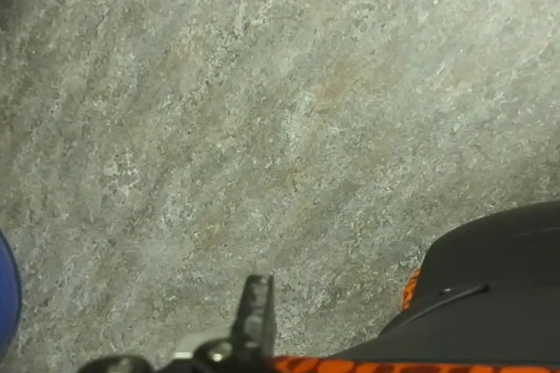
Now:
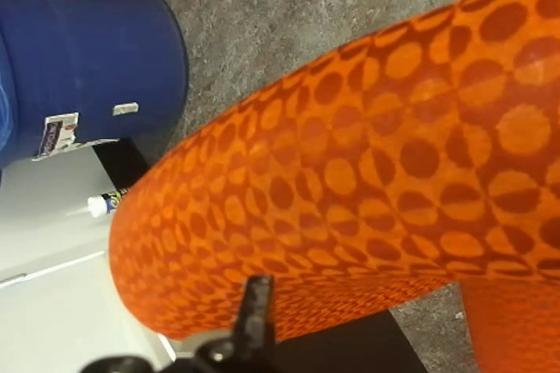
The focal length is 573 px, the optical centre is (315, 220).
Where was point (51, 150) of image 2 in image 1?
out of view
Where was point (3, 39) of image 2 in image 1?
out of view
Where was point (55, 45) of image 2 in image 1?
out of view
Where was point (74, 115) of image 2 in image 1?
out of view
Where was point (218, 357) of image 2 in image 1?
on the gripper
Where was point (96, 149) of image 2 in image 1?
out of view
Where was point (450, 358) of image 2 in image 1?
out of view
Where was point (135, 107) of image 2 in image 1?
out of view
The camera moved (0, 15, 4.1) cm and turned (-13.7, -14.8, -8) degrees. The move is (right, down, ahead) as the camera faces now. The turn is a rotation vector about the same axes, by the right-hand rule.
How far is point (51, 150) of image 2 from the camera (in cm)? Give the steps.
In image 1: out of view, so can't triangulate
Depth by eye ≈ 159.4 cm
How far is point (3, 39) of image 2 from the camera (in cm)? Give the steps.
In image 1: out of view, so can't triangulate
Depth by eye ≈ 138.5 cm
